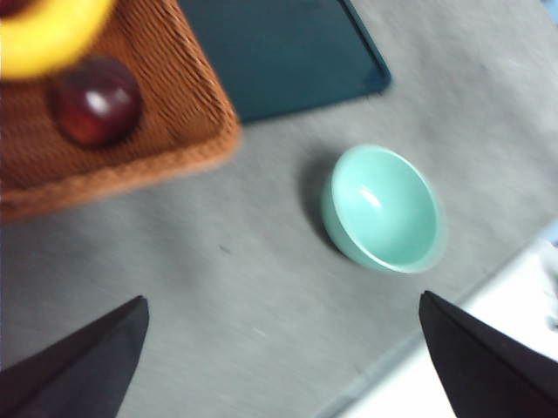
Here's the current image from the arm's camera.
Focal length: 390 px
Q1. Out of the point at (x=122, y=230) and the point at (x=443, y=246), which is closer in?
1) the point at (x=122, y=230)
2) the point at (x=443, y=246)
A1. 1

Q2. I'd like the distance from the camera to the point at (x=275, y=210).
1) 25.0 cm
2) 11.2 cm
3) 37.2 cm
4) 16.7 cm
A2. 3

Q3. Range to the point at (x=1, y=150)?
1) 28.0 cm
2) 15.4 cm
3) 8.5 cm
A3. 1

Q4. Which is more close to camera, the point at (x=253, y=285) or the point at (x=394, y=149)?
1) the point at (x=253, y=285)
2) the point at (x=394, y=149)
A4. 1

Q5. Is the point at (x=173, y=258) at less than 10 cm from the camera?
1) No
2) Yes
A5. 1

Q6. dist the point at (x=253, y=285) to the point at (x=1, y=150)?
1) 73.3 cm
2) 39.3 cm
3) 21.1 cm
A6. 3

